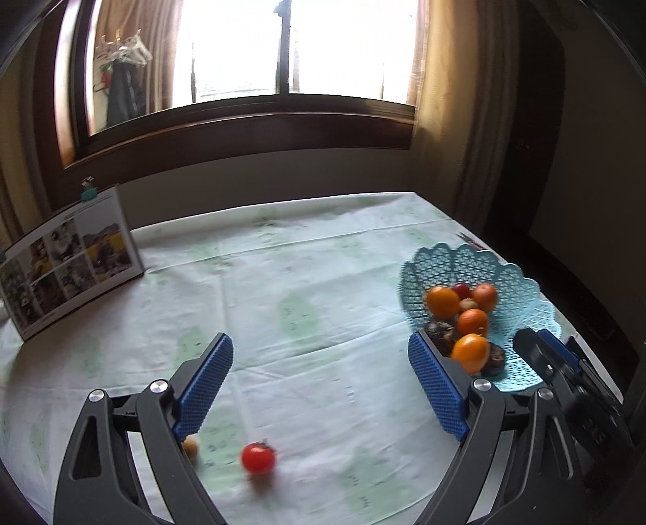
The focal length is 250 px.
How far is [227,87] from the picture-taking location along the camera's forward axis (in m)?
0.59

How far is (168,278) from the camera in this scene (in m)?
0.31

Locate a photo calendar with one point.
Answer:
[69,259]

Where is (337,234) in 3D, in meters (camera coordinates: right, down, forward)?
(0.028, -0.055, 0.410)

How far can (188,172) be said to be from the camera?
1.925 ft

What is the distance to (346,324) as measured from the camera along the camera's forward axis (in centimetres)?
26.7

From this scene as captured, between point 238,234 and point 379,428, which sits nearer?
point 379,428

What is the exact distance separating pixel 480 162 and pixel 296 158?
69.4cm

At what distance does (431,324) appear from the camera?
22.6 centimetres

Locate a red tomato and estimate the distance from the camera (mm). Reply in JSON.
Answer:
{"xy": [258, 458], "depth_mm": 136}

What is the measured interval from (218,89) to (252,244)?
0.60 metres

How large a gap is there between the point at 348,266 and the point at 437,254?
4.90 inches

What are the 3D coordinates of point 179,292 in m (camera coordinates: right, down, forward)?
(-0.184, 0.033, 0.287)

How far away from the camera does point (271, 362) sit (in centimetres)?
22.6

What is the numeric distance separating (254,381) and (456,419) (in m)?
0.19

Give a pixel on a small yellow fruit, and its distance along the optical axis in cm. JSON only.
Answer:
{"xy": [191, 447], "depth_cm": 13.6}

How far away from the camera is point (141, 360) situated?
20.4 cm

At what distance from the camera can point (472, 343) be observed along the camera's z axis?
0.19 meters

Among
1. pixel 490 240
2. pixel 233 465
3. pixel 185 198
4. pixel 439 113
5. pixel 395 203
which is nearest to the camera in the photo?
pixel 233 465

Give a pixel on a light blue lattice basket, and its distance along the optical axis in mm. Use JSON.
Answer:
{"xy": [520, 291], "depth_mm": 254}

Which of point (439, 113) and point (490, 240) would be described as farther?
point (490, 240)
